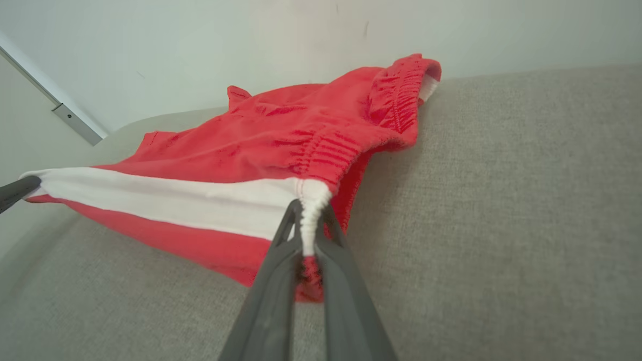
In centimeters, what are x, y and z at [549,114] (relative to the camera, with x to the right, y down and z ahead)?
(14.2, -4.1, 16.1)

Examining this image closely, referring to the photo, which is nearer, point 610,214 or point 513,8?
point 610,214

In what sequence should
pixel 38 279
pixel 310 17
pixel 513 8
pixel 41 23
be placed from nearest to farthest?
1. pixel 38 279
2. pixel 513 8
3. pixel 310 17
4. pixel 41 23

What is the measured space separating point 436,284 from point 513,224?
1.90 inches

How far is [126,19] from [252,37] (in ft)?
0.95

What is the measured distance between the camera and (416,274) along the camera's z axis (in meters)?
0.12

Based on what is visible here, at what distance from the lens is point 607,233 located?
0.11m

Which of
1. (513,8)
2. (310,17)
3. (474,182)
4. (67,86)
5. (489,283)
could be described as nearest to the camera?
(489,283)

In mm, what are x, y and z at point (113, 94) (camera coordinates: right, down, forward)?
(-579, -239, 705)

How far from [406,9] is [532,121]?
21.8 cm

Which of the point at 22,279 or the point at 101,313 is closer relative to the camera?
the point at 101,313

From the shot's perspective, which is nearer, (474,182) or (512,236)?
(512,236)

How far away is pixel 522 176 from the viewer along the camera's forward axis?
141 mm

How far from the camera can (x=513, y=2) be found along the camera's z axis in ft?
0.85

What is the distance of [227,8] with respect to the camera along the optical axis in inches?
15.32

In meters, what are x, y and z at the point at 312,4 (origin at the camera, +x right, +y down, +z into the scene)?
(-0.012, -0.232, 0.341)

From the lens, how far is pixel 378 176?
0.564 ft

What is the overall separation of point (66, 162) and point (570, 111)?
1226mm

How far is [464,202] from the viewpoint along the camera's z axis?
0.459 feet

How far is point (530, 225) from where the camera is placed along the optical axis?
121mm

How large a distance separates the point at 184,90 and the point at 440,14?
522mm

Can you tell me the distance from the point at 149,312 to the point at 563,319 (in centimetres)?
20.2

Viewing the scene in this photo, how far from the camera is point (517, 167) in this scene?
146 millimetres
